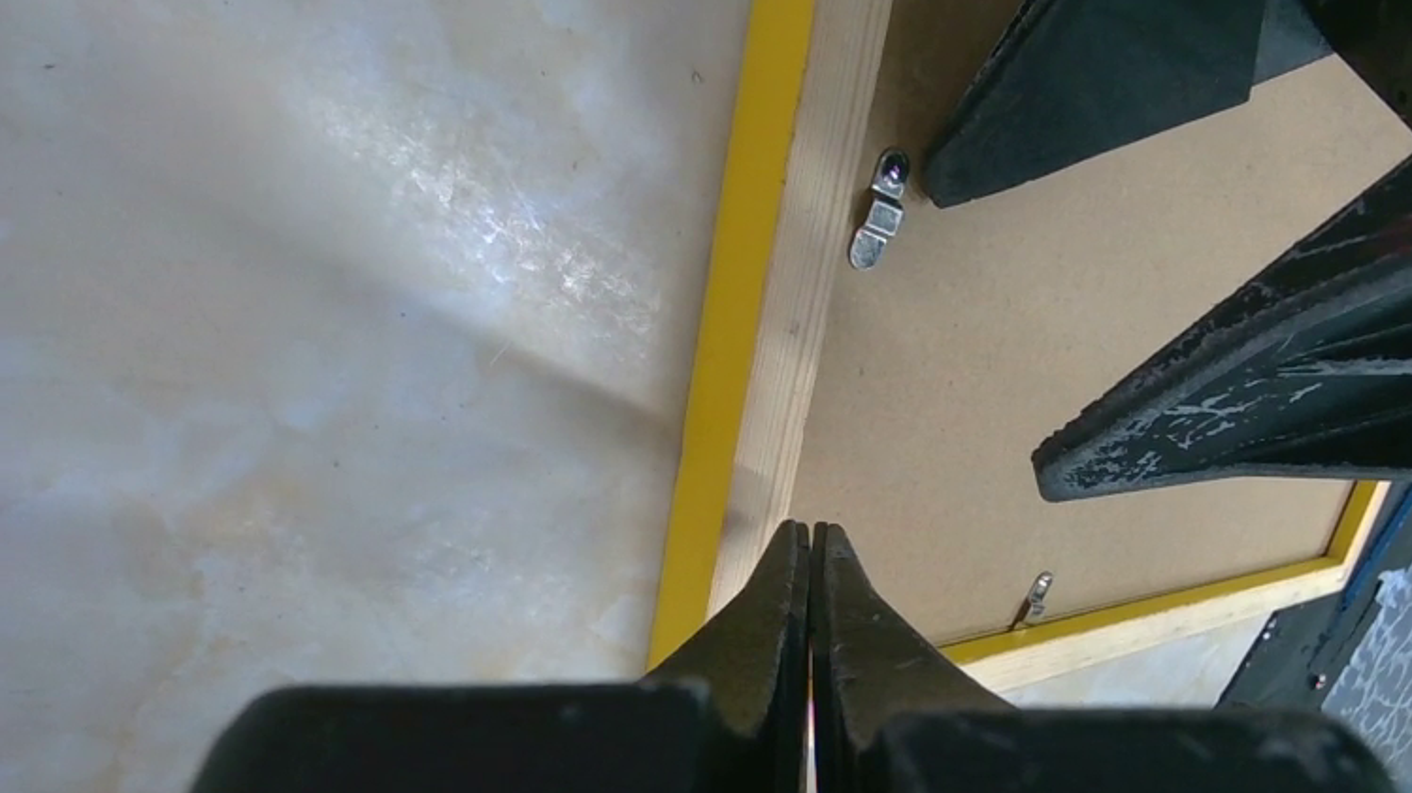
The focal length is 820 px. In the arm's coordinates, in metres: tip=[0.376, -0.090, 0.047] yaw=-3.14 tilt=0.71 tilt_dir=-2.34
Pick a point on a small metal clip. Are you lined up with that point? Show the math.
Small metal clip: pixel (885, 213)
Where the gripper would land if it went straight down: (776, 516)
Error right in the picture ≈ 0.029 m
Error up in the picture ≈ 0.055 m
Picture right, in the arm's axes = (cos(yaw), sin(yaw)) = (cos(-3.14), sin(-3.14)) = (-1.000, -0.002)
Picture up, in the arm's axes = (-sin(yaw), cos(yaw)) = (0.002, -1.000)
Move = error right × picture right + error up × picture up = 0.029 × (-1.000, -0.002) + 0.055 × (0.002, -1.000) = (-0.029, -0.055) m
Target = tip + move = (0.376, -0.090) + (-0.029, -0.055) = (0.347, -0.145) m
Distance to move = √((-0.029)² + (-0.055)²) = 0.062 m
Lined up (within 0.02 m)? 0.062 ≥ 0.02, so no
